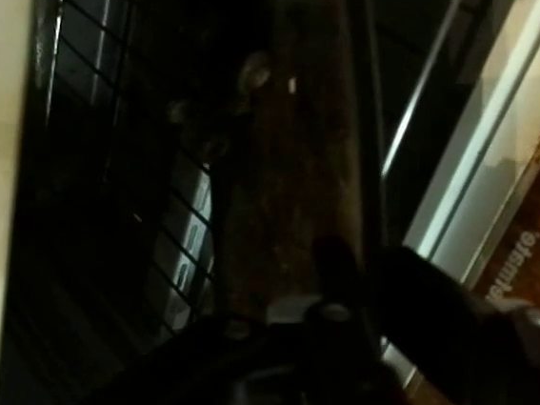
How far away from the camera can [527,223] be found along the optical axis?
0.786ft

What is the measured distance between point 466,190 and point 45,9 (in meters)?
0.247

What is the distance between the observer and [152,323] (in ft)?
1.126

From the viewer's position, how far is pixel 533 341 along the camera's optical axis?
114mm

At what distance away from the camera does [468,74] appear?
227 millimetres

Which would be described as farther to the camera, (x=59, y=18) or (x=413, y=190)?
(x=59, y=18)

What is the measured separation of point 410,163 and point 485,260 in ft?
0.135

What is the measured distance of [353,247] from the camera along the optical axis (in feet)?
0.516

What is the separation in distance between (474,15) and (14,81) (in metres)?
0.167

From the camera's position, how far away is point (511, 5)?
0.699ft

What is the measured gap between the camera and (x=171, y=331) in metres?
0.334

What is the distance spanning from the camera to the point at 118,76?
1.124 feet

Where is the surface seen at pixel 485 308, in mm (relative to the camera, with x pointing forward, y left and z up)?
(131, -40, -20)

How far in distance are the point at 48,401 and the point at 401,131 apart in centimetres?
18.4

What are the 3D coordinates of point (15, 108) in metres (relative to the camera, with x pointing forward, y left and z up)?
(0.107, 0.040, 0.015)

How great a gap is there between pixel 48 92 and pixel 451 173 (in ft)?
0.794

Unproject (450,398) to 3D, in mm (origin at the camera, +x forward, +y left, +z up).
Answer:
(130, -33, -36)

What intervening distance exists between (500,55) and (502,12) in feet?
0.043

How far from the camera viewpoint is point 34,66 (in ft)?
1.265
